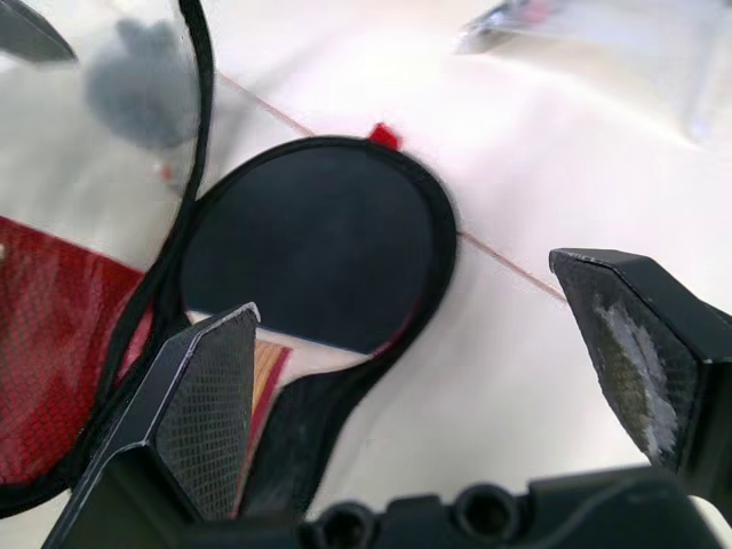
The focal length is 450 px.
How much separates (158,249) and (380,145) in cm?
15.8

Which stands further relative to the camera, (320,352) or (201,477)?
(320,352)

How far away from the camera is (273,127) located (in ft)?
1.058

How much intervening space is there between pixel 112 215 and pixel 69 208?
0.027 m

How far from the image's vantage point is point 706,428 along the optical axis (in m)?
0.060

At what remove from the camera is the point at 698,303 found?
0.065m

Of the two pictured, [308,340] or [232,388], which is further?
[308,340]

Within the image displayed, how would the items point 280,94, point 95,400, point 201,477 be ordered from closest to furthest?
point 201,477 < point 95,400 < point 280,94

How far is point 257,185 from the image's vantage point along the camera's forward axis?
0.292m

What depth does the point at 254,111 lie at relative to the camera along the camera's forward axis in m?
0.329

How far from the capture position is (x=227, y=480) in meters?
0.076

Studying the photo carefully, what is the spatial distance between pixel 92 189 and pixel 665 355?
0.314 m

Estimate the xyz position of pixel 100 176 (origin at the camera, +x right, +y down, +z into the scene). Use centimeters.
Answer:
(-16.9, -6.3, 29.0)

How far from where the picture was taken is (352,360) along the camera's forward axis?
0.762 feet

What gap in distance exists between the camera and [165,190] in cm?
28.9

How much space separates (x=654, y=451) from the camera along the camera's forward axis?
69 mm

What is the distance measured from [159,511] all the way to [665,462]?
2.90 inches

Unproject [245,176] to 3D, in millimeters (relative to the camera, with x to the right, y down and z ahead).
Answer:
(-75, -64, 295)

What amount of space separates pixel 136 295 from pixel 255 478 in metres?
0.124

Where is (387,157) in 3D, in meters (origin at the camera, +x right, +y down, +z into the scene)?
(0.018, -0.079, 0.303)

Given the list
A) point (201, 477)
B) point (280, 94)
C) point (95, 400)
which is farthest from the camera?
point (280, 94)

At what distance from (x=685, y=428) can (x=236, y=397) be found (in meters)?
0.073
